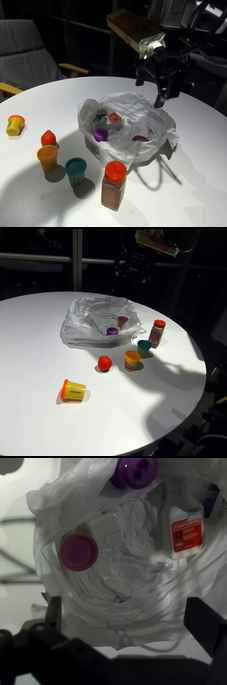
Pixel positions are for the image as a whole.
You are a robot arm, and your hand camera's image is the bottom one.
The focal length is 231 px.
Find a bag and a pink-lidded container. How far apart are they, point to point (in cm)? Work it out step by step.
Bag: pixel (136, 616), depth ≈ 37.2 cm
Pink-lidded container: pixel (78, 552), depth ≈ 29.4 cm
Difference in the image plane ≈ 13.3 cm
Depth difference = 37.2 − 29.4 = 7.8 cm
Distance = √(difference in the image plane² + depth difference²) = √(13.3² + 7.8²) = 15.4 cm
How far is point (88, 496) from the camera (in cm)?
27.1
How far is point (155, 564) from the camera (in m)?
0.36
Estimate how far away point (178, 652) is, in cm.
47.0
